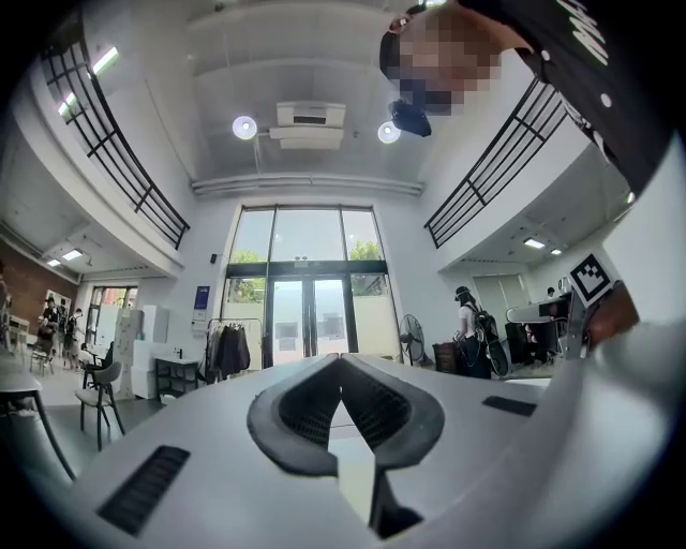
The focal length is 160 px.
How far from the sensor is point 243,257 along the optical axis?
3.13 meters

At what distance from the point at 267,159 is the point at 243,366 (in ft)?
14.67

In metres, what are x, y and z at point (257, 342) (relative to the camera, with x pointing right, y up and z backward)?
(-1.449, -1.205, -2.585)

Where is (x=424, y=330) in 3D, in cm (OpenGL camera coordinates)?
(162.2, -106.0, -277.3)

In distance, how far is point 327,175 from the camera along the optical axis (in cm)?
346.1

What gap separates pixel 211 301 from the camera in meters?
2.43

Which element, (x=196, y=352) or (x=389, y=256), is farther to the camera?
(x=389, y=256)

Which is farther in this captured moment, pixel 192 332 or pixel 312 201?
pixel 312 201

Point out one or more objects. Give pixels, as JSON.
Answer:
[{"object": "glass doors", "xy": [306, 284]}]

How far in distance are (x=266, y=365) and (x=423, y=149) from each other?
595.2cm

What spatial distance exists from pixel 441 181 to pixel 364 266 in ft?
9.07

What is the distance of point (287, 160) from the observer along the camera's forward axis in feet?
11.39

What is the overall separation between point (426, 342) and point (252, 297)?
3.38 metres

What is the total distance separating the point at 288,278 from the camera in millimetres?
3098

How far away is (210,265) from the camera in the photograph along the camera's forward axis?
2.66m

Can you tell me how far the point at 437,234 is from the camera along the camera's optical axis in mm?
3432

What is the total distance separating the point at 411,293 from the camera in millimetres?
3033
